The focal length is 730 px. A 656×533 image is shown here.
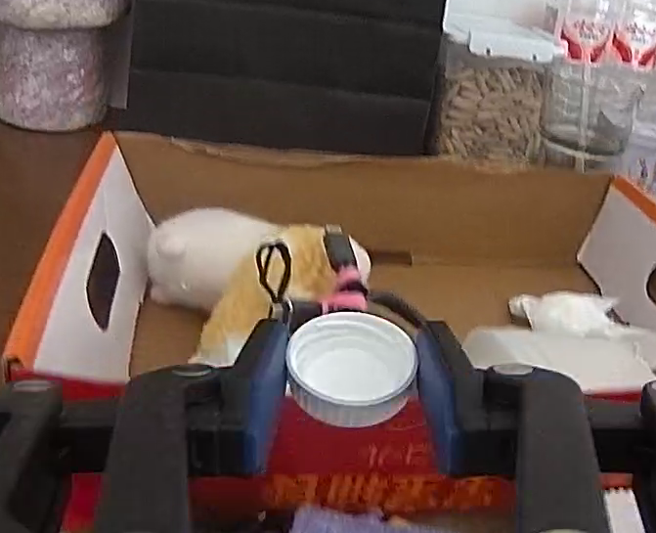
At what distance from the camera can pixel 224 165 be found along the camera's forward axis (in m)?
0.43

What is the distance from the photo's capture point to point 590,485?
0.242 feet

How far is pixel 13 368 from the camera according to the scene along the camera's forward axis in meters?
0.22

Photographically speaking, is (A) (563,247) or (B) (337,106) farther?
(B) (337,106)

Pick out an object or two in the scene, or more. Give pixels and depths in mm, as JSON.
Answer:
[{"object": "white bottle cap", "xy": [353, 368], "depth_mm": 135}]

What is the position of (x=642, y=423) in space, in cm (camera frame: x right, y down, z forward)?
(4.4, 2.3, 9.5)

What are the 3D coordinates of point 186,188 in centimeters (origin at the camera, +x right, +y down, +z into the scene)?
(-8.6, -4.6, 43.5)

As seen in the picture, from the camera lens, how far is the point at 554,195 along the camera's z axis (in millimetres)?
466

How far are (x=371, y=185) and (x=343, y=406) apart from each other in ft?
1.07

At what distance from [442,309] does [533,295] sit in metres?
0.07

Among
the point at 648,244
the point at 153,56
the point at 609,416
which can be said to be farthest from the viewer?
the point at 153,56

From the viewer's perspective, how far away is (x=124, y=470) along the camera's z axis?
3.05 inches

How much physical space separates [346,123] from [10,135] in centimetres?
29.5

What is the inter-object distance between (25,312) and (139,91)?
0.38 metres

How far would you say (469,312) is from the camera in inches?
16.90

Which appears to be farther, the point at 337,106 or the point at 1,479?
the point at 337,106

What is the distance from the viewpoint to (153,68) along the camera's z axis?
22.86 inches

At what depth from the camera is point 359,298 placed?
0.31 meters
